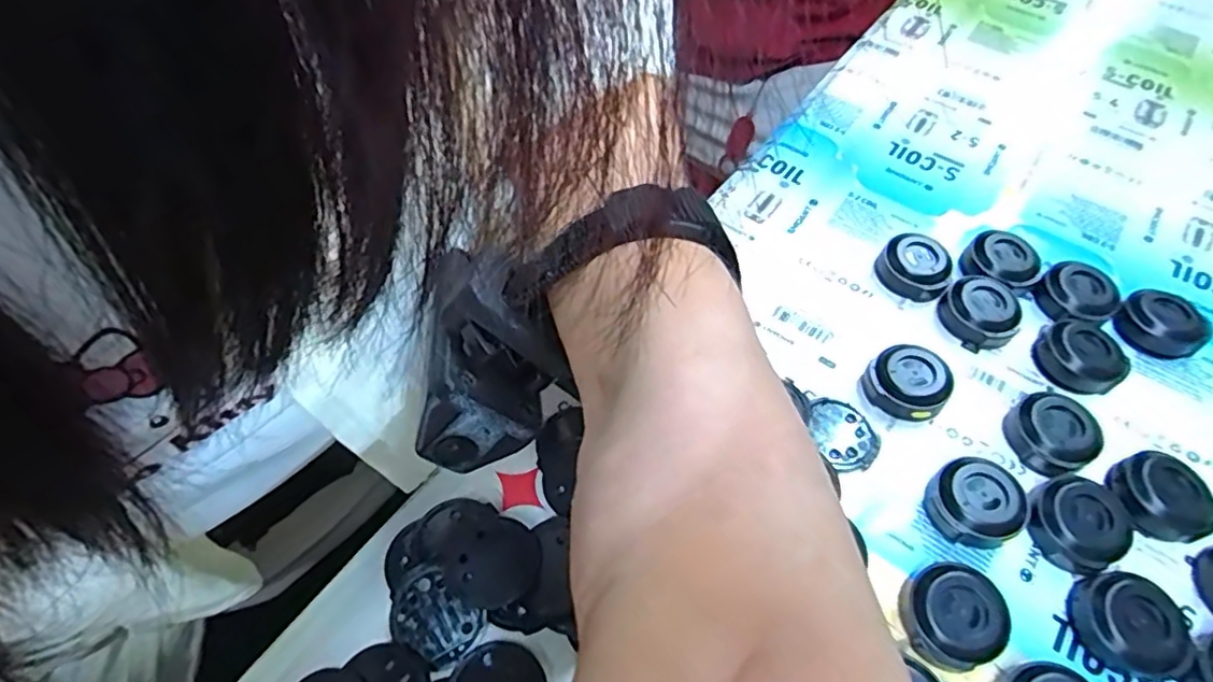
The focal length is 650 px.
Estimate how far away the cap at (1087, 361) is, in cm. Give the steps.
Endpoints: (1032, 358), (1128, 358)
True span ~ 3.9 cm
Span in the image = 1128 - 1032 = 96 px
Distance = focal length * true span / span in the image = 650 * 3.9 / 96 = 26.4 cm
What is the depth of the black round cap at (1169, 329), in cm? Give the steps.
Endpoints: (1114, 327), (1212, 327)
True span ~ 4.1 cm
Span in the image = 1212 - 1114 = 98 px
Distance = focal length * true span / span in the image = 650 * 4.1 / 98 = 27.2 cm
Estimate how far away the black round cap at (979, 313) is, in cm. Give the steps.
Endpoints: (937, 313), (1022, 313)
True span ~ 3.6 cm
Span in the image = 1022 - 937 = 85 px
Distance = focal length * true span / span in the image = 650 * 3.6 / 85 = 27.5 cm
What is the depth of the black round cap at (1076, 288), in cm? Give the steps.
Endpoints: (1033, 292), (1119, 292)
True span ~ 3.7 cm
Span in the image = 1119 - 1033 = 86 px
Distance = focal length * true span / span in the image = 650 * 3.7 / 86 = 28.0 cm
